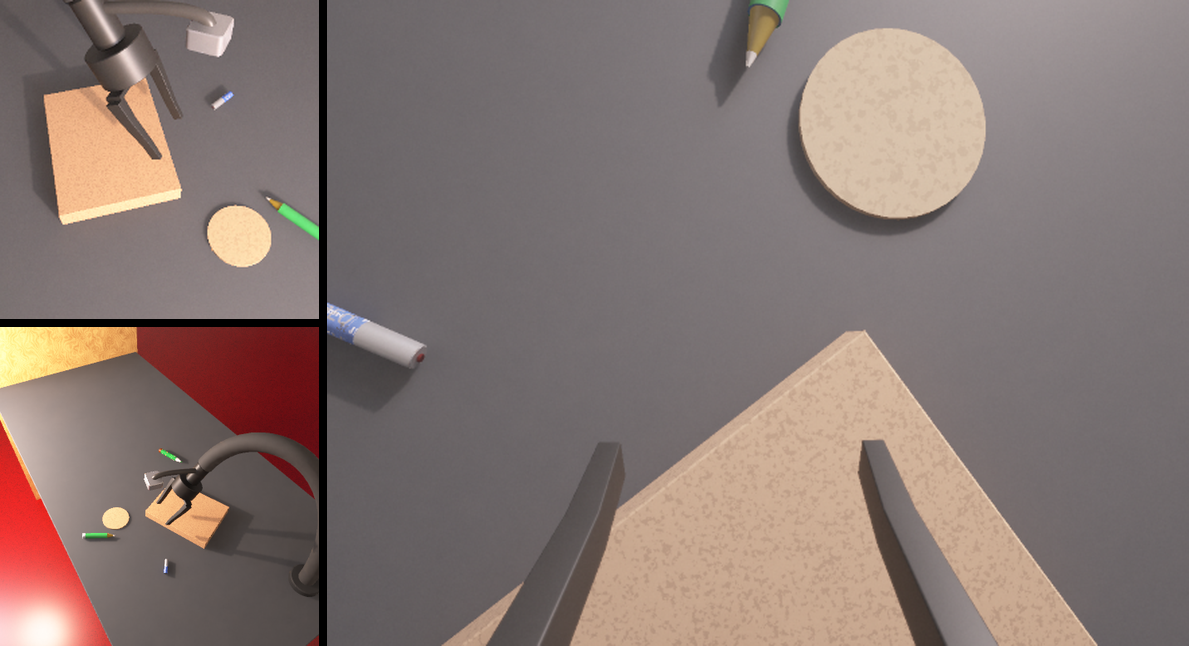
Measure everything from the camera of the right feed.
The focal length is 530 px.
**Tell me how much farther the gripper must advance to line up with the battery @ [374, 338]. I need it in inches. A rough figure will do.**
2 inches in the pointing direction.

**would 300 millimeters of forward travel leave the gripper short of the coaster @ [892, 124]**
no

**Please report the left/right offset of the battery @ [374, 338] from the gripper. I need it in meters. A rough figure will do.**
I'd say 0.14 meters left.

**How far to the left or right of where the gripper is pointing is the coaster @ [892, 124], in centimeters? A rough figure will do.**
Something like 7 centimeters right.

